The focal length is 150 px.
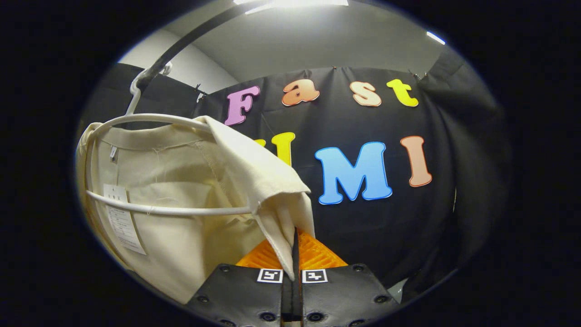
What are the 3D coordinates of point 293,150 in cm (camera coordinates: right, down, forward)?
(1.1, -9.3, 69.9)

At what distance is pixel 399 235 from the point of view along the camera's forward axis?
0.47 m

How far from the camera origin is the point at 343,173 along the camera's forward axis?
0.60 meters

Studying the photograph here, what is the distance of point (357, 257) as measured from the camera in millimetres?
492

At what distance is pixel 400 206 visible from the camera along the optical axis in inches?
19.71

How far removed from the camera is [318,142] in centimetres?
67.6

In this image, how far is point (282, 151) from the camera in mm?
714

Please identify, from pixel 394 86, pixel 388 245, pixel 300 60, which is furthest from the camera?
pixel 300 60

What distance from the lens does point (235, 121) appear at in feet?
2.76

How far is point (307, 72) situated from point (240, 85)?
52.1 centimetres

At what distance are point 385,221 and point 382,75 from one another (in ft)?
3.50

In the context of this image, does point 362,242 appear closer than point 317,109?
Yes

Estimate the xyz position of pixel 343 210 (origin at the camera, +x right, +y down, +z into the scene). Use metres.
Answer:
(0.220, 0.206, 0.564)

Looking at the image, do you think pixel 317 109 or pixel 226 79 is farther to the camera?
pixel 226 79

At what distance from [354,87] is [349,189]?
686 mm

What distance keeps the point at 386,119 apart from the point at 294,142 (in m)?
0.52

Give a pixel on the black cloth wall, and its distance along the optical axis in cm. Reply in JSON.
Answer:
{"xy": [408, 204], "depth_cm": 49.0}

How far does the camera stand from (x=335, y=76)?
761mm
